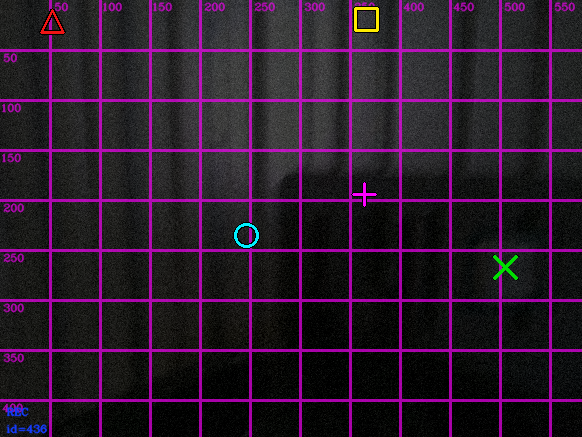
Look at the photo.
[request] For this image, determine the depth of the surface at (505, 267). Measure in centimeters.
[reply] 16.3 cm
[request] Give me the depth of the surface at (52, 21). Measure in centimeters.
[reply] 15.9 cm
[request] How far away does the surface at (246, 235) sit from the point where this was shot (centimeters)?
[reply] 17.4 cm
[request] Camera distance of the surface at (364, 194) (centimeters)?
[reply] 16.6 cm
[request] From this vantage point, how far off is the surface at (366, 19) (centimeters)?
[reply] 16.7 cm
